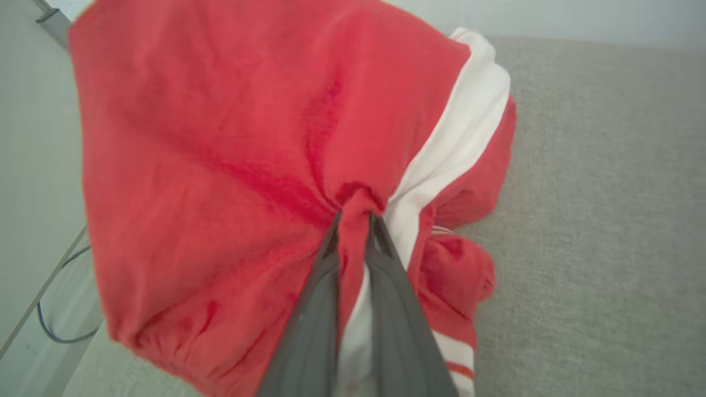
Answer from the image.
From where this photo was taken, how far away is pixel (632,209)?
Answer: About 13.5 cm.
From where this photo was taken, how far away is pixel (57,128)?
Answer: About 49.9 cm.
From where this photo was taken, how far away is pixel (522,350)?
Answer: About 11.3 cm.
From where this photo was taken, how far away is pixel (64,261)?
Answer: About 58.4 cm.
